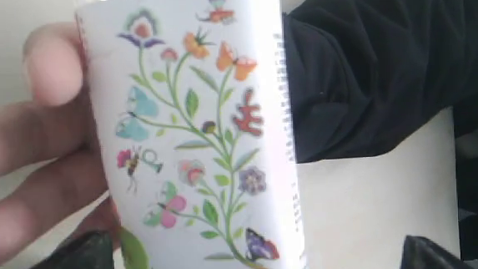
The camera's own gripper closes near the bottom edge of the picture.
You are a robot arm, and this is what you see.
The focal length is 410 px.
Is the floral-label bottle at (210,164) further left than the gripper is? Reply YES or NO. YES
